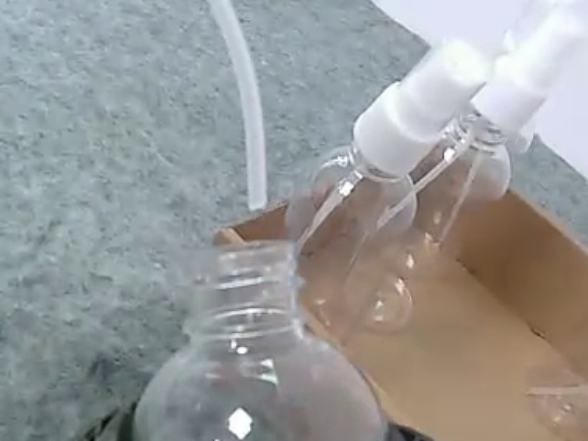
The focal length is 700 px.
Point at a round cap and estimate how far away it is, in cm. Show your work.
Location: (407, 118)
Endpoints: (369, 161), (475, 48)
Size in pixels = sqrt((475 - 369)^2 + (161 - 48)^2) = 155 px
Real size ≈ 4.4 cm
Depth = focal length * real size / size in pixels = 700 * 4.4 / 155 = 19.9 cm
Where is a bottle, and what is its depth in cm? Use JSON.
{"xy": [279, 387], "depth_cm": 11.3}
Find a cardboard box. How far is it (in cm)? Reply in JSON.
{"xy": [501, 311], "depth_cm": 36.1}
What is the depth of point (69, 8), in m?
0.408
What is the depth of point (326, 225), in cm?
24.5
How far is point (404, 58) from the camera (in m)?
0.496
